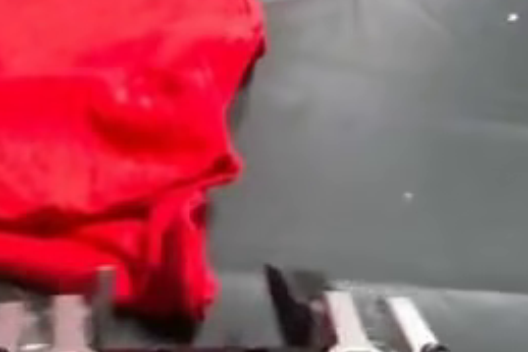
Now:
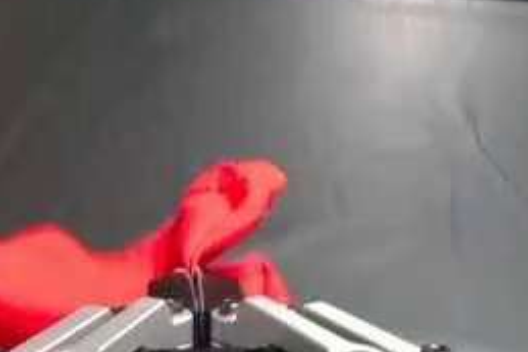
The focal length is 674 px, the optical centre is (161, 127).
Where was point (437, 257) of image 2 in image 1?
[337, 18]
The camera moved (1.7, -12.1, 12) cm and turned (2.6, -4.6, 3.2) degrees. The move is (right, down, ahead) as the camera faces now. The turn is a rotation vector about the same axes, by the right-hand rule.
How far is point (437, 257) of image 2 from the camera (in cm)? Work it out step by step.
Same point in image 1: (337, 18)
Lens distortion: small
Corrected for the turn = (337, 18) rotated by (-2.6, 4.6, -3.2) degrees = (389, 36)
Disparity in y = 36 - 257 = -221 px
Pixels from centre = 36 - 127 = -91 px
Depth = (focal length × move down - pixels from centre × move ahead) / disparity = (674 × (-12.1) - (-91) × 12) / (-221) = (-8155.4 - (-1092)) / (-221) = -7063.4 / (-221) = 32.0 cm
